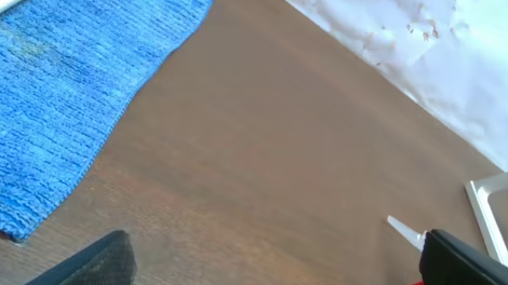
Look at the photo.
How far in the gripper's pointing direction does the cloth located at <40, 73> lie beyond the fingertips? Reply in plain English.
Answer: The along-axis distance from the fingertips to the cloth located at <40, 73> works out to 5.3 in.
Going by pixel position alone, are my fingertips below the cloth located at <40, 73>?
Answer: Yes.
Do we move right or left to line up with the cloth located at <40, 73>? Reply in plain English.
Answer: With respect to the fingers, the cloth located at <40, 73> is located on the left.
